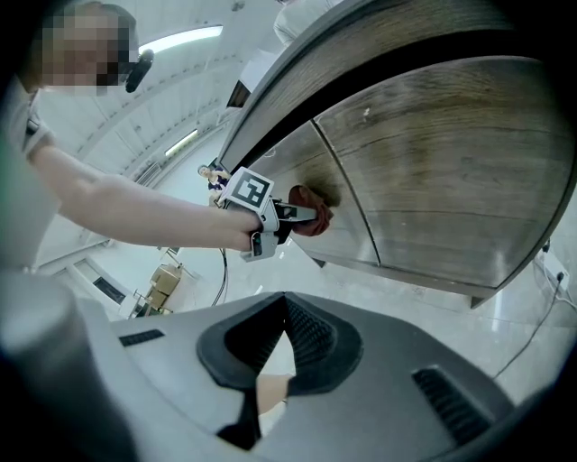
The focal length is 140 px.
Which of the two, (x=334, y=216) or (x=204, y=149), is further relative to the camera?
(x=204, y=149)

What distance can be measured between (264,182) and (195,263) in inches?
73.57

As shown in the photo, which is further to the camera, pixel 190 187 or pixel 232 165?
pixel 190 187

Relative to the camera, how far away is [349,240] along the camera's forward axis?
1.233ft

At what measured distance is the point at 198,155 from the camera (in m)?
3.84

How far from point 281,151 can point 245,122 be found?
0.295 feet

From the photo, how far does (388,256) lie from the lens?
1.051 feet

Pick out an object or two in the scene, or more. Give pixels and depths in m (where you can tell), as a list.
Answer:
- cloth (312, 223): 0.293 m
- cabinet door (441, 171)

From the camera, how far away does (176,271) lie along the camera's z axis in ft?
9.97

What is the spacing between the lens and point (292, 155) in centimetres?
24.0

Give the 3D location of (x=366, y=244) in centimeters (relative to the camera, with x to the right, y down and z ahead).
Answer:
(21.3, 4.1, 34.2)

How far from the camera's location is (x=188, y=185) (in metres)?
3.78

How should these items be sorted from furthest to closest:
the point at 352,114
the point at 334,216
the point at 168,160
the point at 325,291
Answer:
1. the point at 168,160
2. the point at 325,291
3. the point at 334,216
4. the point at 352,114

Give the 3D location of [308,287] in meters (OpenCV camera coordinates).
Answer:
(0.123, 0.337, 0.765)

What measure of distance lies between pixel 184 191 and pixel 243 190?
490.6 cm

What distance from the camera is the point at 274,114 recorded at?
17.7 cm

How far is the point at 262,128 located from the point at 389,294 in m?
0.70

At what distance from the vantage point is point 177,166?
3564 millimetres
